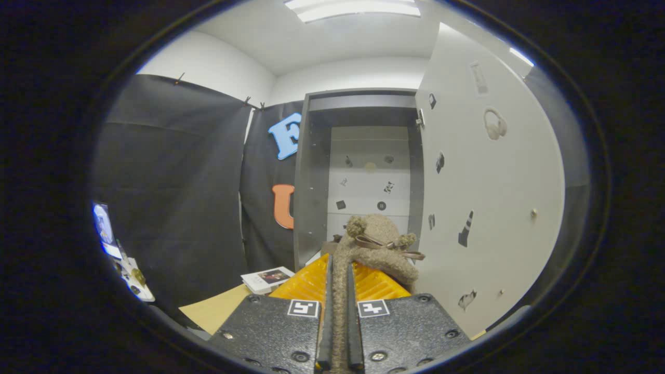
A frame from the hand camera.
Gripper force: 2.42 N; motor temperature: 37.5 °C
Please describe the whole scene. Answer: A black gripper with two square markers is holding a brown plush toy in front of a tall grey cabinet. Black cloth hangs on the left, with a blue letter and an orange letter near the cabinet. Stickers or printed pictures decorate the cabinet's white door and its inside.
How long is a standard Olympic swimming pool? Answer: A standard Olympic swimming pool is 50 metres long.
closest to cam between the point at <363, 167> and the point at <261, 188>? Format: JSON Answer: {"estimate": "point at <363, 167>"}
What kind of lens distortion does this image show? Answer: Fisheye, with dark rounded edges
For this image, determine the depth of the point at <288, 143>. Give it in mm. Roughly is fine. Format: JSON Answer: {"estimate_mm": 1008}
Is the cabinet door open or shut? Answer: The cabinet door is open.
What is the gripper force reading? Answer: The gripper force reading is 2.42 N.
